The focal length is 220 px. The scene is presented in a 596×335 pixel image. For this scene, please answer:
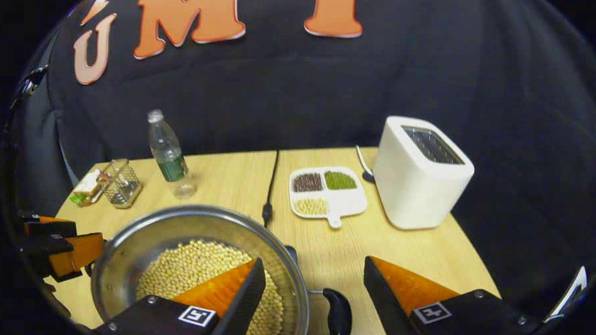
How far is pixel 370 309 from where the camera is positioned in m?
0.234

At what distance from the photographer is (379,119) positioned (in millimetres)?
582

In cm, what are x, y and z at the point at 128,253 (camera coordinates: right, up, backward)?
(-23.0, -12.1, -20.2)

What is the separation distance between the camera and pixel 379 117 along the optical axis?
57.8cm

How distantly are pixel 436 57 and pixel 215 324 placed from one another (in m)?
0.706

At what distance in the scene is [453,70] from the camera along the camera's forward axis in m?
0.461

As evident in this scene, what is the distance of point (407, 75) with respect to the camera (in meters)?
0.489

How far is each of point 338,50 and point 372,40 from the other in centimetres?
9.3

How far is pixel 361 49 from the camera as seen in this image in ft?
1.484

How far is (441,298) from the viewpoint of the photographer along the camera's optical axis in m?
0.068

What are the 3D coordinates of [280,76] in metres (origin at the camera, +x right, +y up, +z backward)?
(-0.046, 0.260, -0.504)

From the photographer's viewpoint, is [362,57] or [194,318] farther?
[362,57]

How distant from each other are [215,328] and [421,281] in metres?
0.108

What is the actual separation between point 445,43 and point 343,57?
313 millimetres

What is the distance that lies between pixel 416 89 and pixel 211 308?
0.659m

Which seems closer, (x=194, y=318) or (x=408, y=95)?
(x=194, y=318)

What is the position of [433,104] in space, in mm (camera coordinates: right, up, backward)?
(400, 226, -539)

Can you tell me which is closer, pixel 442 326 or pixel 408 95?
pixel 442 326

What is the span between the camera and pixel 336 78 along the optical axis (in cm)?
50.8

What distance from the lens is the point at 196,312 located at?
0.063 m

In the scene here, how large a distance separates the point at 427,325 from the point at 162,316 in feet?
0.343
